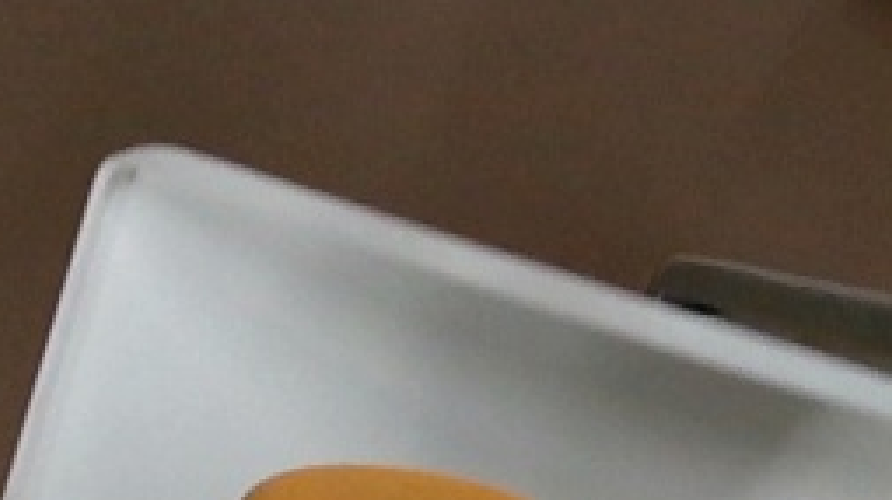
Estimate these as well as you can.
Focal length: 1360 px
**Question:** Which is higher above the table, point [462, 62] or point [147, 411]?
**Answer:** point [147, 411]

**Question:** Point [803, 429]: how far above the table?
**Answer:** 22.5 cm

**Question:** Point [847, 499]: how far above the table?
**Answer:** 22.6 cm

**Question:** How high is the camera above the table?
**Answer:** 43.5 cm

